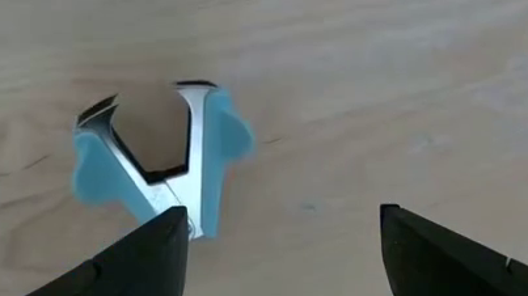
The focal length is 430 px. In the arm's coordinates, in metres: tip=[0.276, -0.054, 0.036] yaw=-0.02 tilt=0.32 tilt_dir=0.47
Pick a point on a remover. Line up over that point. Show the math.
Remover: pixel (195, 155)
Spot straight below the gripper: (238, 175)
Gap right in the image ~ -0.018 m
Gap up in the image ~ 0.014 m
Image right, in the arm's axes = (cos(yaw), sin(yaw)) = (cos(-0.02), sin(-0.02)) = (1.000, -0.020)
Image up, in the arm's axes = (-sin(yaw), cos(yaw)) = (0.020, 1.000)
Move = gap right * image right + gap up * image up = -0.018 * (1.000, -0.020) + 0.014 * (0.020, 1.000) = (-0.018, 0.014) m
New position = tip + move = (0.276, -0.054) + (-0.018, 0.014) = (0.258, -0.040) m
Distance to move = sqrt((-0.018)**2 + 0.014**2) = 0.023 m
Lined up to begin with (within 0.02 m)? 0.023 >= 0.02, so no
